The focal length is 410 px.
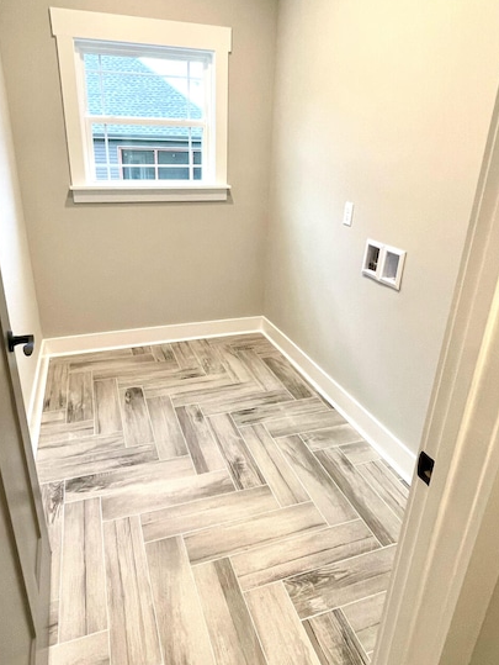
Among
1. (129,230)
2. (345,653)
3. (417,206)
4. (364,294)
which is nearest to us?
(345,653)

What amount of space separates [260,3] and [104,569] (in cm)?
324

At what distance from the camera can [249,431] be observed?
2.30m

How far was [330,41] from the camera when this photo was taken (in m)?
2.18

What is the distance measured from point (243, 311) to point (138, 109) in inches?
65.6

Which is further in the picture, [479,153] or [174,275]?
[174,275]

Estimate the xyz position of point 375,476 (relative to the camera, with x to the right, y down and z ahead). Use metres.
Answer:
(0.60, 0.69, 2.05)

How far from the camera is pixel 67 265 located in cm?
282

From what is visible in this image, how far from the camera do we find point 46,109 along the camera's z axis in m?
2.43

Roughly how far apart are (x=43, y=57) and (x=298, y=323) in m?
2.27

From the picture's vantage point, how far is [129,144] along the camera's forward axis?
9.01 ft

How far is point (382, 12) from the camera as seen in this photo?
1.80 meters

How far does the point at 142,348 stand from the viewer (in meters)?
3.15

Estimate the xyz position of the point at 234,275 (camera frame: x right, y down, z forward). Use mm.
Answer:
(-122, -460, 3290)

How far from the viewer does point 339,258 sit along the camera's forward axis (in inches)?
93.4

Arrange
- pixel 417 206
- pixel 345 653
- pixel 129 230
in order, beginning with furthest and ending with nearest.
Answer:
pixel 129 230 > pixel 417 206 > pixel 345 653

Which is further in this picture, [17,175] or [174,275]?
[174,275]

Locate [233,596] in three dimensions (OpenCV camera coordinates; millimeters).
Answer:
(-58, 911, 1487)

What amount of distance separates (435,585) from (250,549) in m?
1.00

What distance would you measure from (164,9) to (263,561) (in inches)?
118

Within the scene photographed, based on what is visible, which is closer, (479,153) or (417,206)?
(479,153)

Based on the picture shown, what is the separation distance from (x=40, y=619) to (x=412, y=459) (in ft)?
5.28

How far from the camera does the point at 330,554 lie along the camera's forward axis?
1650mm
